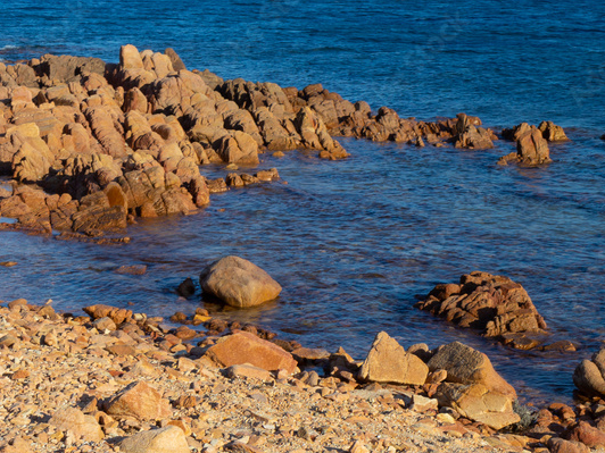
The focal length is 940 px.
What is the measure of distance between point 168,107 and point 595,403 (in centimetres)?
2229

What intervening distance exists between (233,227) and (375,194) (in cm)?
544

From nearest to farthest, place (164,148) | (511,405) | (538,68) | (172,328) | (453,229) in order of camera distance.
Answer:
(511,405)
(172,328)
(453,229)
(164,148)
(538,68)

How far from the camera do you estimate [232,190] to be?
2731 centimetres

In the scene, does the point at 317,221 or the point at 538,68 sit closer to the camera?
the point at 317,221

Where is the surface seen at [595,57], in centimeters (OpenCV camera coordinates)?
(1742, -1007, 5561)

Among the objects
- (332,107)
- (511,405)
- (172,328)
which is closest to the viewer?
(511,405)

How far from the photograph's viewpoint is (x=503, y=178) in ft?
95.8

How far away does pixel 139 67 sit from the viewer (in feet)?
123

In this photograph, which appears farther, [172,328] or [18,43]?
[18,43]

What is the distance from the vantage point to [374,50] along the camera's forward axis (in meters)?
60.1

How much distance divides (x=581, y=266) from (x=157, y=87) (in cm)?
1881

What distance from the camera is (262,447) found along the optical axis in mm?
10101

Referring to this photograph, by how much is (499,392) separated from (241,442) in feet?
16.4

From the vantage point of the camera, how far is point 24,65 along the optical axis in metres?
40.1

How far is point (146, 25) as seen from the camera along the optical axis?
7976 cm

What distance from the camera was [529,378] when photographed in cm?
1482

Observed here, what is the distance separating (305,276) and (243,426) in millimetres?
8894

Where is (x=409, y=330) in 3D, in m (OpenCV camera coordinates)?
(1.94, 1.89, 16.80)

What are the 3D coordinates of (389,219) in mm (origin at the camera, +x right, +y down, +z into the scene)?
(2266, -176, 24318)

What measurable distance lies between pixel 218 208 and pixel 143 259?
492 cm

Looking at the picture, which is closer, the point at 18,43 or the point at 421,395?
the point at 421,395

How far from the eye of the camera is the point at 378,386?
1365 cm
